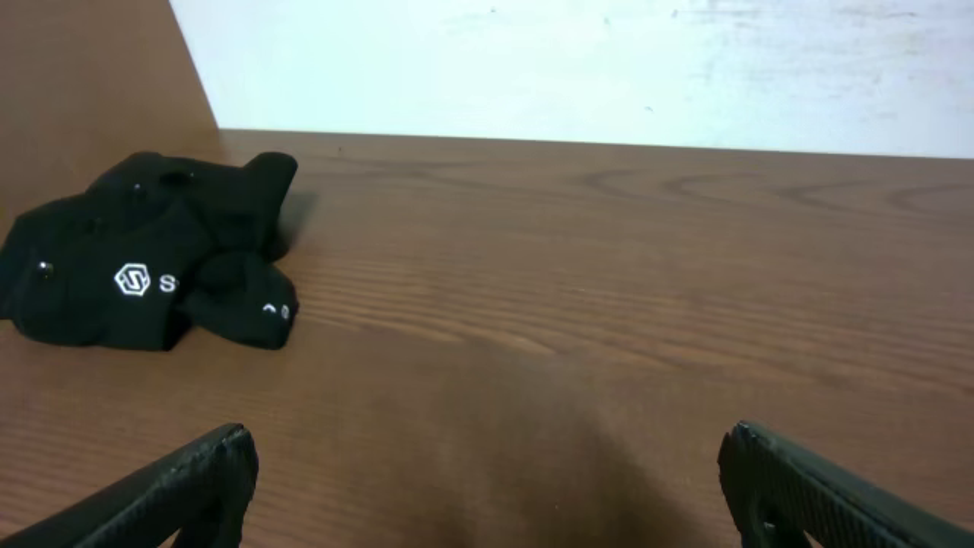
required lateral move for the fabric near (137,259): left
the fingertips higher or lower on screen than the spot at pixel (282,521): higher
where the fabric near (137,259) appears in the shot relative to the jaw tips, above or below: above
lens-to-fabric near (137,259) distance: 33.1 centimeters
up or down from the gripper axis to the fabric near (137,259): down
